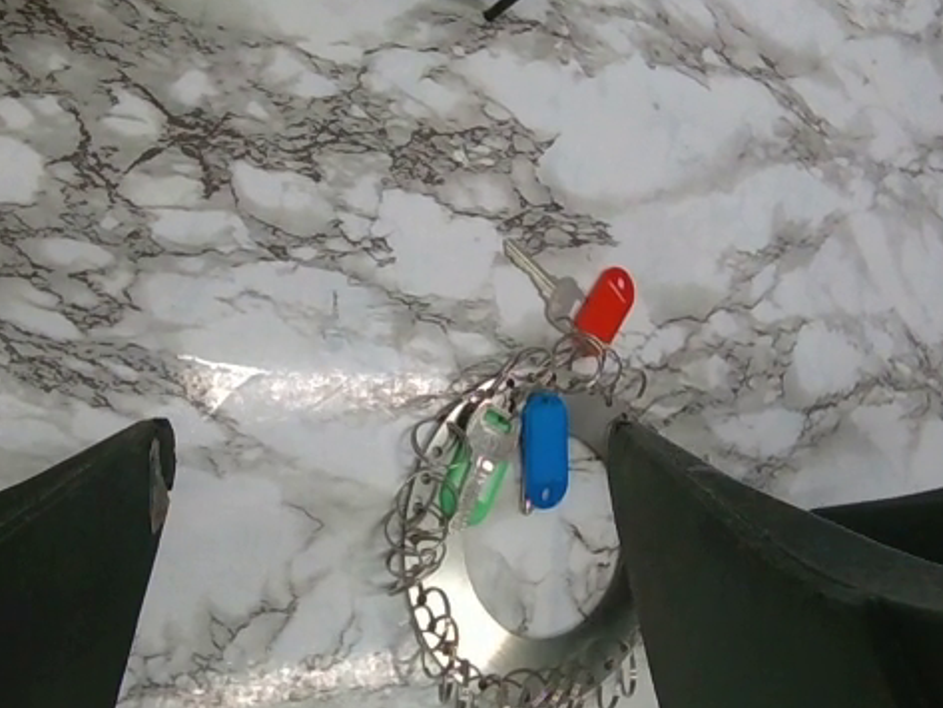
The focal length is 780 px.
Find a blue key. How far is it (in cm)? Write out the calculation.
Position in the image: (545, 421)
Edge pixels: (542, 393), (547, 507)
Apparent size = √((547 - 542)² + (507 - 393)²) = 114 px
Physical size ≈ 4.8 cm
Distance from the camera = focal length × physical size / apparent size = 780 × 4.8 / 114 = 32.8 cm
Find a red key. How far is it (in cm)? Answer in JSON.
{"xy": [611, 298], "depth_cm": 35.9}
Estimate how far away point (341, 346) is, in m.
0.289
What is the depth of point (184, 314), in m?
0.260
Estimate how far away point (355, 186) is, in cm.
30.0
